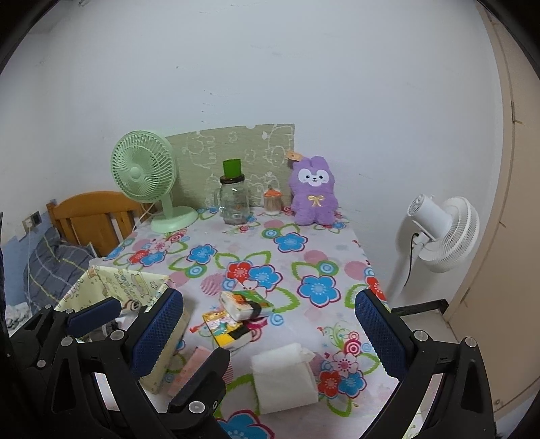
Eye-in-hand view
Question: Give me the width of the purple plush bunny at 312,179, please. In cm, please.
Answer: ~11.9 cm.

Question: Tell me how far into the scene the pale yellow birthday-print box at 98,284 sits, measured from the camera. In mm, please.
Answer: ~289 mm.

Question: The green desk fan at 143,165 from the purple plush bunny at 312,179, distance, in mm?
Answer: ~472 mm.

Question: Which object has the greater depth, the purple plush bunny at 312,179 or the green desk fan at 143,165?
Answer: The purple plush bunny.

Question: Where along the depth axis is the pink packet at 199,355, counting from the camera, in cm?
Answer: ~24.8 cm.

